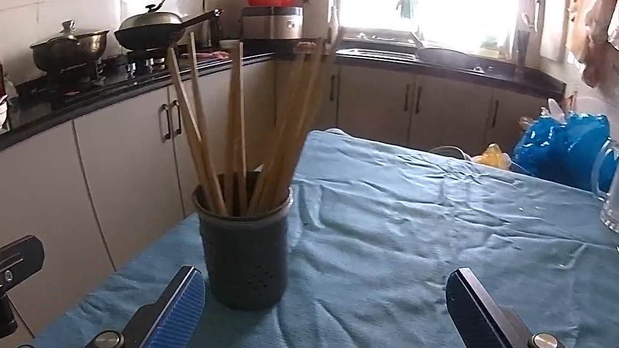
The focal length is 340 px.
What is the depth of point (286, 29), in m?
1.602
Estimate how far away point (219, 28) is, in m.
1.719
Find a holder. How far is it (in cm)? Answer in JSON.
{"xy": [244, 244], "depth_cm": 24.4}
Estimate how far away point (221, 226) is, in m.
0.237
